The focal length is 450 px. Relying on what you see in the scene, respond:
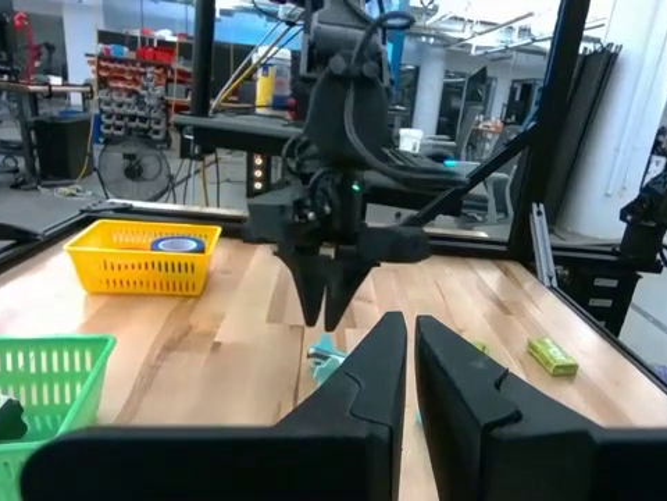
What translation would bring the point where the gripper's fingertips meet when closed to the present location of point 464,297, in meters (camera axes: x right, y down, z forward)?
(0.195, 0.055, 0.608)

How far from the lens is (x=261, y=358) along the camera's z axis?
1.625ft

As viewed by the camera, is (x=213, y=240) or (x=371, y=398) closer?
(x=371, y=398)

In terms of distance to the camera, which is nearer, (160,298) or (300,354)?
(300,354)

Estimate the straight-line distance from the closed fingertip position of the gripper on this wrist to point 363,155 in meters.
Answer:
0.235

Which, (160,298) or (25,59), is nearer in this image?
(160,298)

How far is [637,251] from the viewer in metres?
0.813

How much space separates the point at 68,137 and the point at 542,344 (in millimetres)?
4017

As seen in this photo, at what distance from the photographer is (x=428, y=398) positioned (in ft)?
0.286

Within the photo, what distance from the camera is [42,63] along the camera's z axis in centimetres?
383.8

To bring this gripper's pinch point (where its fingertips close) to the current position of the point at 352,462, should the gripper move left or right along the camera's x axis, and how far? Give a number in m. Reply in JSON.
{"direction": "left", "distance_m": 0.018}

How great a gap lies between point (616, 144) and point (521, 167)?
10.663 ft

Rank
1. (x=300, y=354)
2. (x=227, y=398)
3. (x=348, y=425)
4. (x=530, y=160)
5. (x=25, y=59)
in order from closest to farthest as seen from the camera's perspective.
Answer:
(x=348, y=425)
(x=227, y=398)
(x=300, y=354)
(x=530, y=160)
(x=25, y=59)

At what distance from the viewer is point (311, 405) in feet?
0.211

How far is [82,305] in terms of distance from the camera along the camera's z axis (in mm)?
585

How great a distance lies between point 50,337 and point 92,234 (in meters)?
0.350

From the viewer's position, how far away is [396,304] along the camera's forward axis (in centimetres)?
66.3

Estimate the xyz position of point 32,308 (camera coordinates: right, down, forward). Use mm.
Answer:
(-360, 70, 566)

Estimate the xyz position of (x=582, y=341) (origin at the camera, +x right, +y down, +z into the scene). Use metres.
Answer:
(0.341, 0.125, 0.586)

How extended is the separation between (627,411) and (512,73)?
4.069m

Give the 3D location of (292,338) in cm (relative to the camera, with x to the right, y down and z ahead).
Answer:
(-4.8, 10.6, 54.2)

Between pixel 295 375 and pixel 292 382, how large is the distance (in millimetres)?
12

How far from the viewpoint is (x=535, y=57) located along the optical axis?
12.375ft

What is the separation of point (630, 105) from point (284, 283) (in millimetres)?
3669

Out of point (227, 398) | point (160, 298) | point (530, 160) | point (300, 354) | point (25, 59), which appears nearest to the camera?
point (227, 398)

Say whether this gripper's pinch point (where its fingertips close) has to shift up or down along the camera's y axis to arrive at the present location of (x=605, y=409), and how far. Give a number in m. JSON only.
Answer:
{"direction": "down", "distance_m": 0.143}

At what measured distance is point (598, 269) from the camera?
2.650ft
